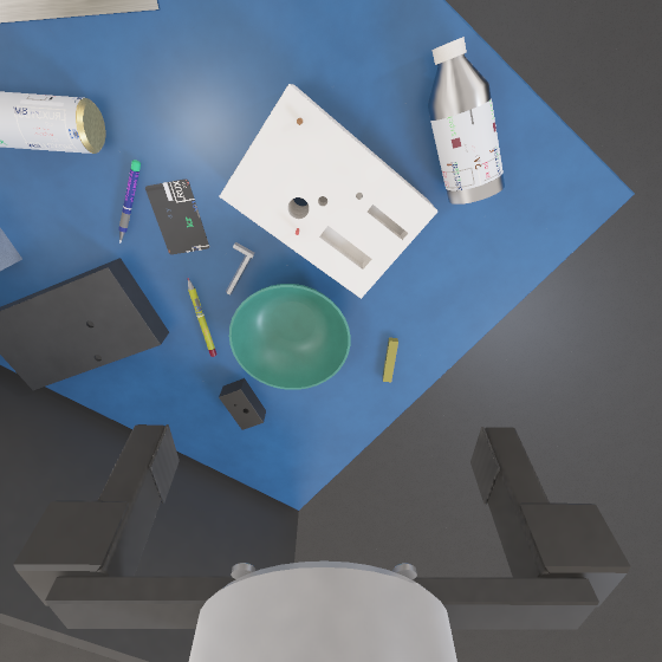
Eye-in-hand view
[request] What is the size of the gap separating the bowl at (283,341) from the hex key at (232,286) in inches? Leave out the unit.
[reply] 1.3
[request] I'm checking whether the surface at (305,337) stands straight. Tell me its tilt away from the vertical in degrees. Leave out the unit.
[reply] 85
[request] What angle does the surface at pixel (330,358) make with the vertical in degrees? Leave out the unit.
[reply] 28
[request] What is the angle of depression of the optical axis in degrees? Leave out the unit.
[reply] 61
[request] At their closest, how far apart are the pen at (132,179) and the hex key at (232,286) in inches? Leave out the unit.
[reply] 5.0
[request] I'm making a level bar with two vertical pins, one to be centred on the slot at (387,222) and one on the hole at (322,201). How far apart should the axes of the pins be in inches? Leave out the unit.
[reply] 2.9
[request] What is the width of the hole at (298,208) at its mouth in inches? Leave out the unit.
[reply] 0.9
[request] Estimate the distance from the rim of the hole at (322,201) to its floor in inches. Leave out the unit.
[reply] 0.7
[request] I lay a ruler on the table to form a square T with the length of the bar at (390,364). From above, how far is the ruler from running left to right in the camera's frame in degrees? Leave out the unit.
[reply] 3
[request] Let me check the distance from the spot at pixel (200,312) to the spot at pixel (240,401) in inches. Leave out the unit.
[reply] 5.7
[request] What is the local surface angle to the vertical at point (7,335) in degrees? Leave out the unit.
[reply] 90
